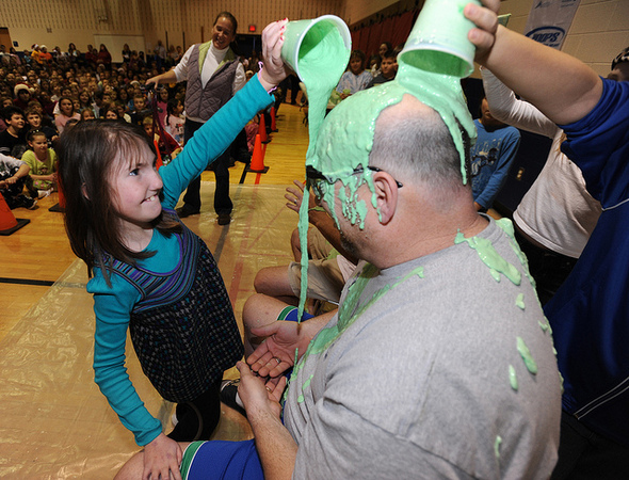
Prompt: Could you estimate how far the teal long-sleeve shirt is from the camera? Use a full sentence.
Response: By my estimate, the teal long-sleeve shirt is 88.4 cm from the camera.

